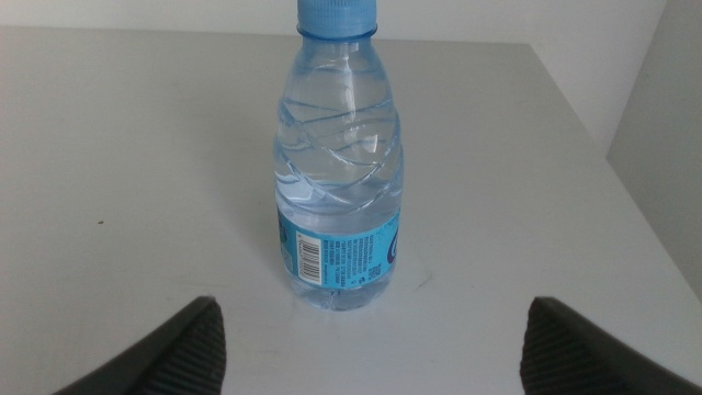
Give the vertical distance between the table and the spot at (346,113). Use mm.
125
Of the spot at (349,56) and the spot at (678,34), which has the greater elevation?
spot at (349,56)
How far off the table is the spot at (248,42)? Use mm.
0
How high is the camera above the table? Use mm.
229
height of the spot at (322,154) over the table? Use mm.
106
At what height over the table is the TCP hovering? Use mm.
131
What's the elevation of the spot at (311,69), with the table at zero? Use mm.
140
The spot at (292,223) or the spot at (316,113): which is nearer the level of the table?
spot at (292,223)
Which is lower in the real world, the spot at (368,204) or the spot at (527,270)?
spot at (527,270)
